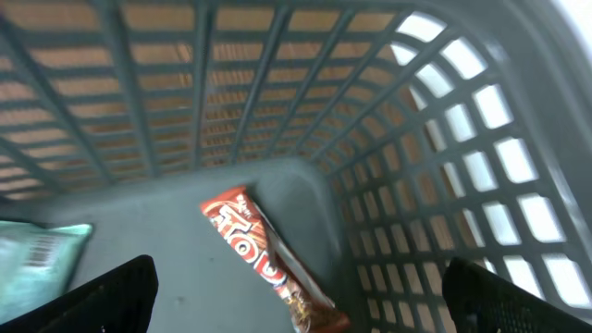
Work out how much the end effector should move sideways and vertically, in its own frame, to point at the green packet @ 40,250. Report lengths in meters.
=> It's 0.203 meters to the left and 0.089 meters down in the gripper's frame.
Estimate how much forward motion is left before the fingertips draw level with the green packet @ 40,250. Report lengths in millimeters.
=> 110 millimeters in the pointing direction.
